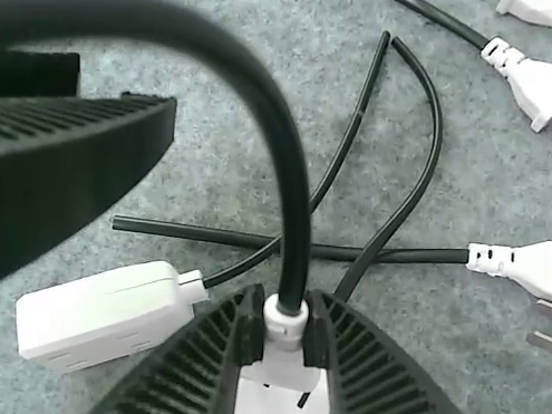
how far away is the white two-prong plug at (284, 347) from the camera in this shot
11.8 centimeters
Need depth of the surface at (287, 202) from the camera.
9.3 centimeters
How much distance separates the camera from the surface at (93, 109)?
9.8 centimeters
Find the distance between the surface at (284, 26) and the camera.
22.1 centimeters
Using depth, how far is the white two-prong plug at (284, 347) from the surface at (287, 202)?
4.2 centimeters
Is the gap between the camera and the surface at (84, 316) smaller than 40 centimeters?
Yes
